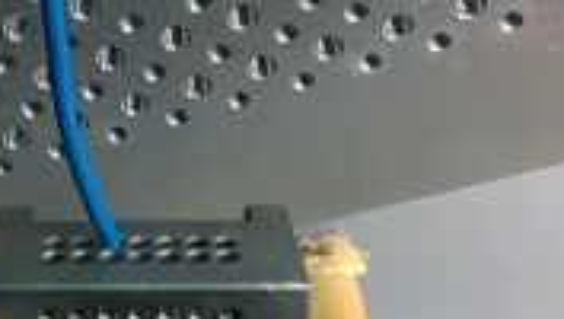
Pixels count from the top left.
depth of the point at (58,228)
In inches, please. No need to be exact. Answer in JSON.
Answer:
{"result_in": 5}
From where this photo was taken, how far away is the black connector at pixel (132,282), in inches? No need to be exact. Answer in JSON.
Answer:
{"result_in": 4}
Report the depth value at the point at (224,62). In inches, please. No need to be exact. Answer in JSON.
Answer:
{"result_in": 11}
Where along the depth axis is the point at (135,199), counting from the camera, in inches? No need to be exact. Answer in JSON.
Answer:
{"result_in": 13}
